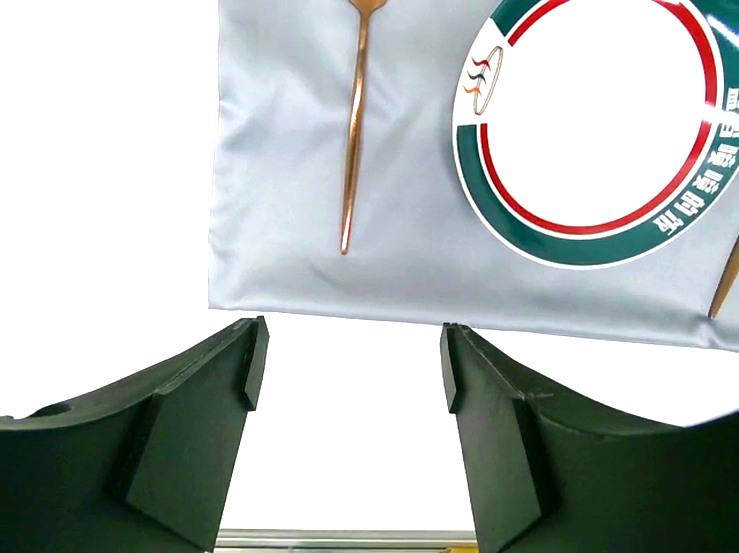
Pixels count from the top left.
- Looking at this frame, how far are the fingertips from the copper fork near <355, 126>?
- Roughly 18.8 cm
